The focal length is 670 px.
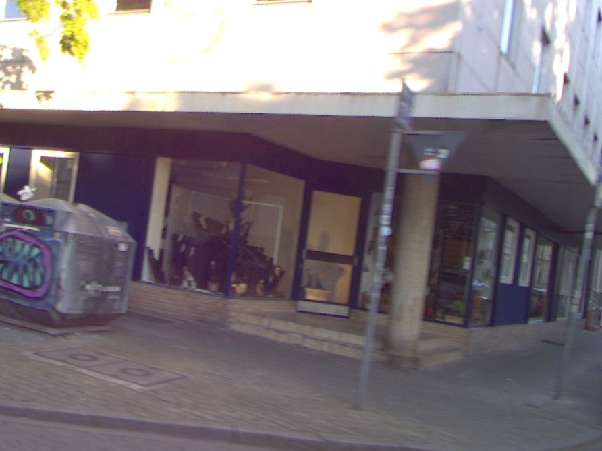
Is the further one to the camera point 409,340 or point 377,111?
point 409,340

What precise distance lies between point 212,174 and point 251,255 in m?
3.14

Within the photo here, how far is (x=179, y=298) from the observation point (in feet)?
36.7

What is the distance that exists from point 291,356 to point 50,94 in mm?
7107

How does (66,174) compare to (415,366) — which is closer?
(415,366)

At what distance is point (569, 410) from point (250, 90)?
251 inches

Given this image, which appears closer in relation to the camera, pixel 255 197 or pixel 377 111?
pixel 377 111

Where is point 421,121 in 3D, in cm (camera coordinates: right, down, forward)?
(145, -124, 869)

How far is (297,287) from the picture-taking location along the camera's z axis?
1264cm

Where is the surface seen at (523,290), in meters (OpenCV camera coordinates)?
(5.03, 1.45, 16.63)

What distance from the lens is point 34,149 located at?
12.6 meters

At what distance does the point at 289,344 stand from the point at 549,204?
7.77 metres

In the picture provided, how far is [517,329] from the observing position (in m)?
16.3

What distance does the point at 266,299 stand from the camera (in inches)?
468

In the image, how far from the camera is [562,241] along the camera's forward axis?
20905mm

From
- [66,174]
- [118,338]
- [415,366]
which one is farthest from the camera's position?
[66,174]

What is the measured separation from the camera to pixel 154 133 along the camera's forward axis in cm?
1165

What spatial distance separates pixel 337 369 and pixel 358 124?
3180 millimetres

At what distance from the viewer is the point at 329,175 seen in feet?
42.0

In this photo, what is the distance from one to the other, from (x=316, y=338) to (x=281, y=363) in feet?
5.58

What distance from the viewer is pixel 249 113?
30.2 feet

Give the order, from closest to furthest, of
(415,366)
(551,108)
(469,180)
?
(551,108) → (415,366) → (469,180)

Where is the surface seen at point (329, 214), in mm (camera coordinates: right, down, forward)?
(555, -226, 14409)
